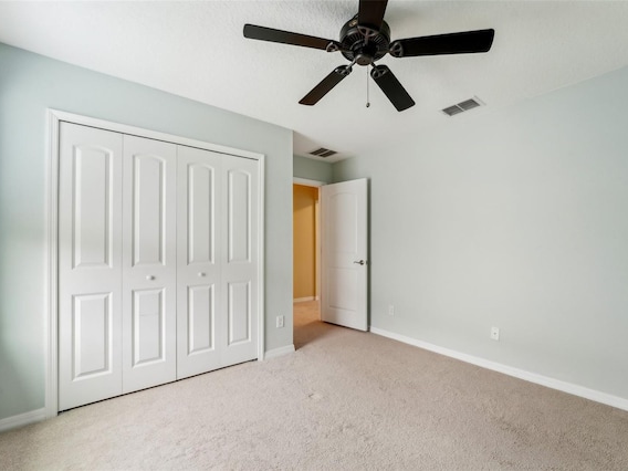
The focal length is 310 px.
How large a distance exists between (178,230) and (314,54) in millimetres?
1750

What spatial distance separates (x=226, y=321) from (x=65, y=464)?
138 centimetres

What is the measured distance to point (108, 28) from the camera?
1.91 meters

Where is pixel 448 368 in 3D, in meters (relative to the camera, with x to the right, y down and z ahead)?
(1.28, 1.26, 2.85)

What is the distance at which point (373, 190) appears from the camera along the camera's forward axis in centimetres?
408

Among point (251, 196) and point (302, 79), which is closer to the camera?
point (302, 79)

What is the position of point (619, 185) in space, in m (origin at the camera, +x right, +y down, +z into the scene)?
(2.27, -0.37, 2.16)

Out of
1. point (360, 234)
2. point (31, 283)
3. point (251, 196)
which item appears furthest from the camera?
point (360, 234)

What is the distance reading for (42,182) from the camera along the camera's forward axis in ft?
7.13

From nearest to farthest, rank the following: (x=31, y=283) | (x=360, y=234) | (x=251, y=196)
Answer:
(x=31, y=283)
(x=251, y=196)
(x=360, y=234)

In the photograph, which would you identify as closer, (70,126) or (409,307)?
(70,126)

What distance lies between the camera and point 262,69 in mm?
2261

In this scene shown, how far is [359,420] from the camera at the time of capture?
2.03 metres

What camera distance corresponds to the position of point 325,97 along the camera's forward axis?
105 inches

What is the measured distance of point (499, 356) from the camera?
2.80 m

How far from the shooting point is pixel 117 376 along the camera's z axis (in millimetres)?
2404

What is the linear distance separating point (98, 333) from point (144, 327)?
0.29m

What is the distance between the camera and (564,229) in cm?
242

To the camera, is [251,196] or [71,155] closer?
[71,155]

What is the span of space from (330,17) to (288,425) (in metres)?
2.50

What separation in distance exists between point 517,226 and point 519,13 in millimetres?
1711

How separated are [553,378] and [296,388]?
2127mm

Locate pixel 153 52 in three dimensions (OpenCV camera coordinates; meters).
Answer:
(-1.07, -1.23, 2.12)
